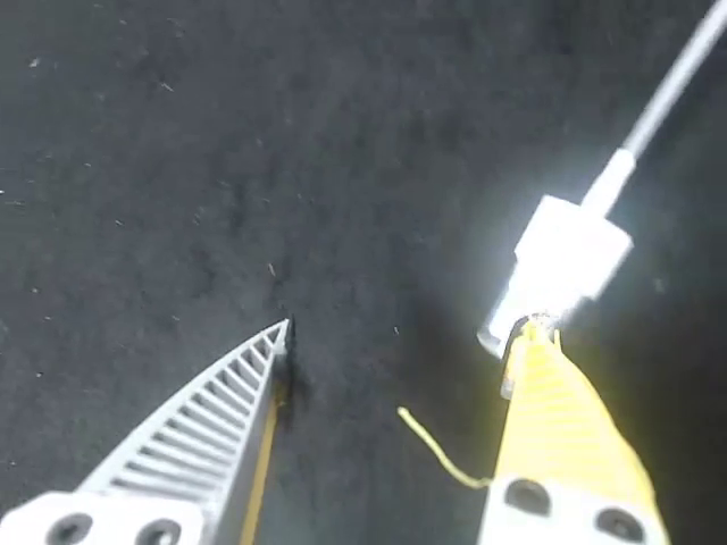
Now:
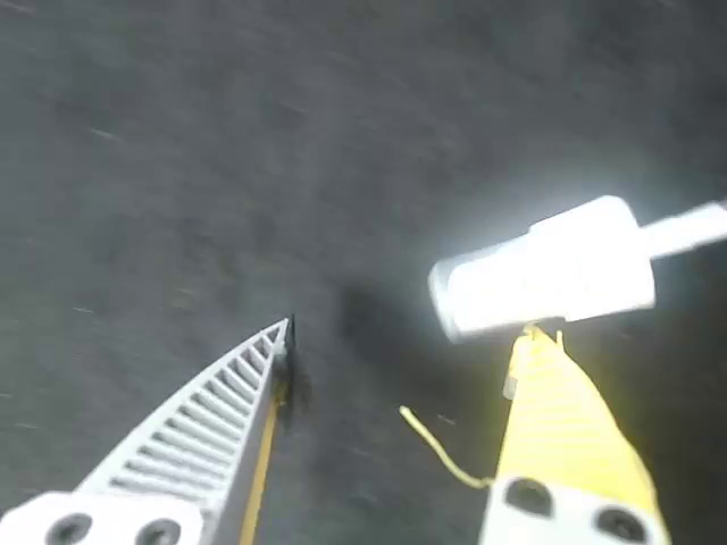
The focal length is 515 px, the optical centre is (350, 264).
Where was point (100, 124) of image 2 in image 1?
[170, 83]
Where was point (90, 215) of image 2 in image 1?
[148, 152]
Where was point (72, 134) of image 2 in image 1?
[147, 89]
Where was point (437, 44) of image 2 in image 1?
[430, 36]
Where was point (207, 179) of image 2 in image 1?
[243, 128]
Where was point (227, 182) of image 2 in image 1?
[259, 131]
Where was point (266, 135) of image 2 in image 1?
[293, 97]
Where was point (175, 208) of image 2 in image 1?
[215, 149]
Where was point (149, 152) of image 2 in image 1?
[203, 106]
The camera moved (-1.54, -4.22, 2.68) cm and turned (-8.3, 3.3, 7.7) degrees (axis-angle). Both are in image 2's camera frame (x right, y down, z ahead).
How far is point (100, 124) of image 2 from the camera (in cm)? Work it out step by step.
Match in image 1: (170, 83)
Lens distortion: small
Without the rotation = (170, 83) rotated by (8.3, -3.3, -7.7) degrees = (93, 19)
Parallax in y = 19 - 124 = -105 px
Pixels from centre = 19 - 264 = -245 px
Depth = (focal length * move down - pixels from centre * move ahead) / parallax = (515 * (-4.22) - (-245) * 2.68) / (-105) = (-2173.3 - (-656.6)) / (-105) = -1516.7 / (-105) = 14.4 cm
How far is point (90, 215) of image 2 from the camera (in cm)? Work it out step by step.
Match in image 1: (148, 152)
Lens distortion: small
Without the rotation = (148, 152) rotated by (8.3, -3.3, -7.7) degrees = (85, 100)
Parallax in y = 100 - 215 = -115 px
Pixels from centre = 100 - 264 = -164 px
Depth = (focal length * move down - pixels from centre * move ahead) / parallax = (515 * (-4.22) - (-164) * 2.68) / (-115) = (-2173.3 - (-439.52)) / (-115) = -1733.78 / (-115) = 15.1 cm
